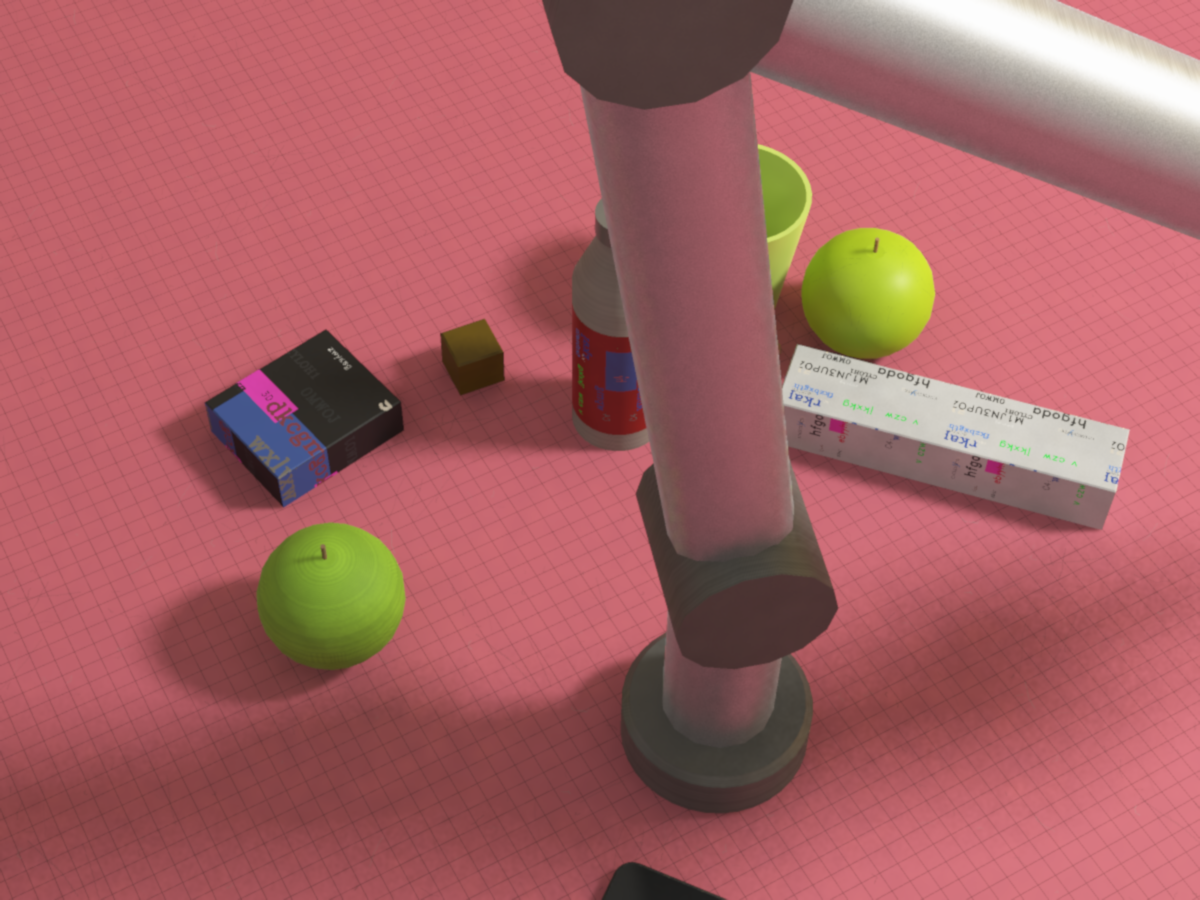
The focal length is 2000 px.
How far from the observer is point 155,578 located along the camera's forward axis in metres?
1.084

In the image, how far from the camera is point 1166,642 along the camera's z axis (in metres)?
1.067

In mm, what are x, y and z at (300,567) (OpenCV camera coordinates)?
(-151, 59, 1006)

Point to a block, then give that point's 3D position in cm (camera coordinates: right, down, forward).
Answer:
[472,356], at (-7.3, -5.4, 114.6)

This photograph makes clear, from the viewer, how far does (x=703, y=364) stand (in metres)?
0.744

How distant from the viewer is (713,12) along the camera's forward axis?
593 mm

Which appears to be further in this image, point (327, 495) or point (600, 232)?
point (327, 495)

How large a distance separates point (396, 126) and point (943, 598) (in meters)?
0.484

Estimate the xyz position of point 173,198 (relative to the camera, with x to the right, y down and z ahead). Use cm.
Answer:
(-26.9, -15.9, 125.9)

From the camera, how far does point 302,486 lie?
1.112 m

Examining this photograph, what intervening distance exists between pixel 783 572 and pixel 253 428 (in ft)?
1.258

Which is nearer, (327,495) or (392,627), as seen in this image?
(392,627)

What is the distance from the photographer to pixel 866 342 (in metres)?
1.145

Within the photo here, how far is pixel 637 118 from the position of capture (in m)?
0.642

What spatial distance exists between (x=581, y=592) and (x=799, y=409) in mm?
161

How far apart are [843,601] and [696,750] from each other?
14.4cm

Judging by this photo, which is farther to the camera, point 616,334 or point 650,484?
point 616,334

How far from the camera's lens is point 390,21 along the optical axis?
136.4cm
